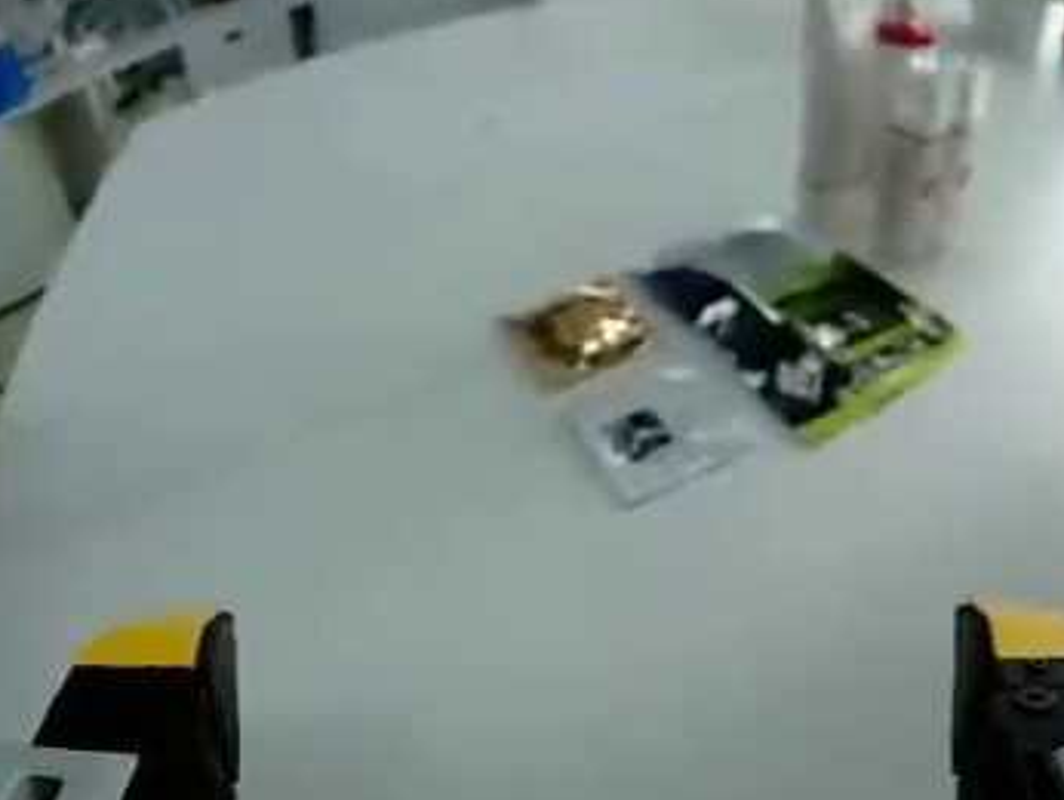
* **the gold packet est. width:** 6.5 cm.
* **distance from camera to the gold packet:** 32.9 cm.
